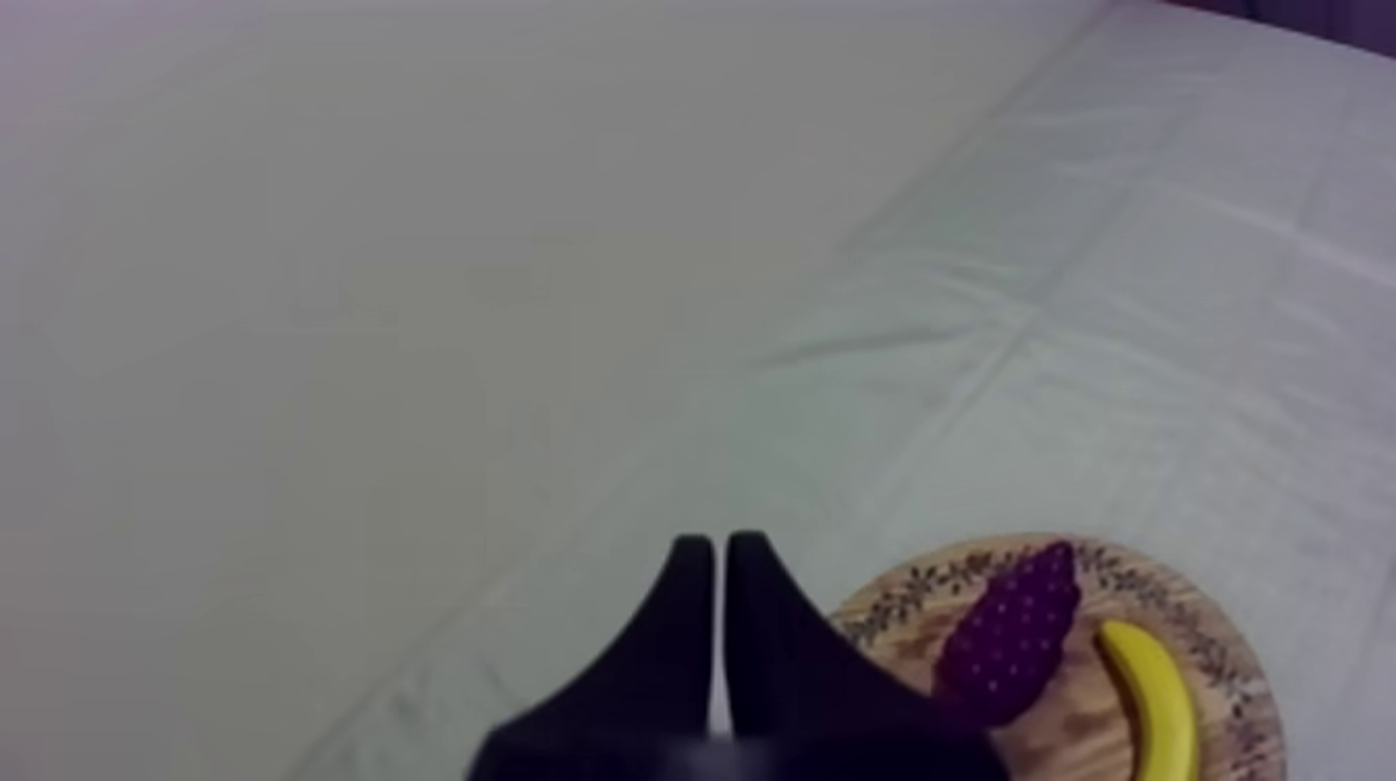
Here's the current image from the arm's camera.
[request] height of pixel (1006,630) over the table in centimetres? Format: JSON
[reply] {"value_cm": 5.4}
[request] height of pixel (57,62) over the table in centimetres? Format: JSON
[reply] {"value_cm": 49.9}
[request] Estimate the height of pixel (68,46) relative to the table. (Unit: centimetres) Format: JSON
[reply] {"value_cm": 50.3}
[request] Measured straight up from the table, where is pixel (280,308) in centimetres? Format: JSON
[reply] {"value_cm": 28.0}
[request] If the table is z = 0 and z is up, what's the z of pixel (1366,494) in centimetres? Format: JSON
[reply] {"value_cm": 0.0}
